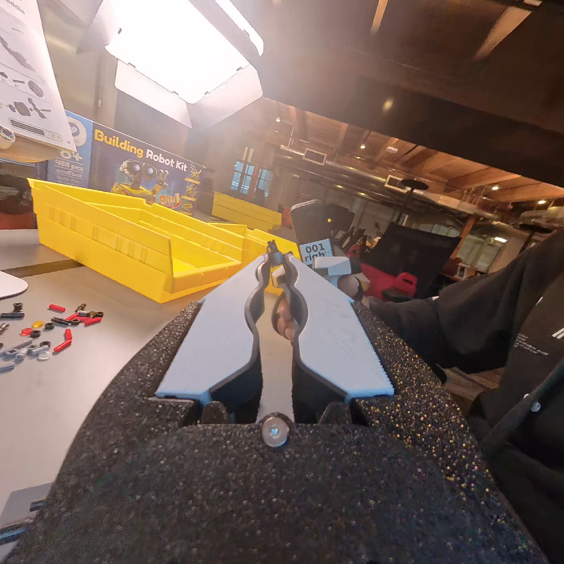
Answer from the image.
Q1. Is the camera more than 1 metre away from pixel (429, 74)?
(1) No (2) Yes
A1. 2

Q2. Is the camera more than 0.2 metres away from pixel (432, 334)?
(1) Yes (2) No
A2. 1

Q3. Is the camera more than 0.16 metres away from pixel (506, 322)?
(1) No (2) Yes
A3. 2

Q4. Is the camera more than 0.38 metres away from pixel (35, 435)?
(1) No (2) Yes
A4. 1

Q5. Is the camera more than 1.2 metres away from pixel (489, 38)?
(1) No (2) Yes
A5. 2

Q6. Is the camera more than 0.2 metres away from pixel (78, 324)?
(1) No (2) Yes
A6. 2

